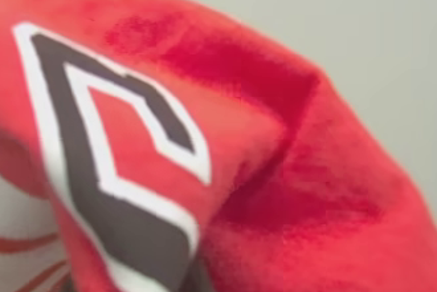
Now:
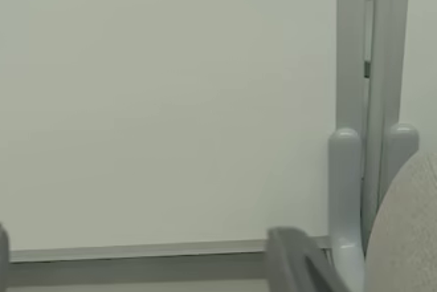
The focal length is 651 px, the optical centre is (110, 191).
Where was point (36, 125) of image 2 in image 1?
hidden
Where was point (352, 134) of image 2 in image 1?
out of view
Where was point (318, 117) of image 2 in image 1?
out of view
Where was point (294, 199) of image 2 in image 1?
out of view
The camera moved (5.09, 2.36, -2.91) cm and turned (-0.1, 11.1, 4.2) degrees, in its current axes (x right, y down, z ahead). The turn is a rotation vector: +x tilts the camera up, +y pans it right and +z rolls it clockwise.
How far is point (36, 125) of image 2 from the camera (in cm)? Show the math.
In image 1: hidden, so can't triangulate
Depth by eye ≈ 87.4 cm
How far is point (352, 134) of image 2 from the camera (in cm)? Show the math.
In image 1: out of view, so can't triangulate
Depth by eye ≈ 80.5 cm
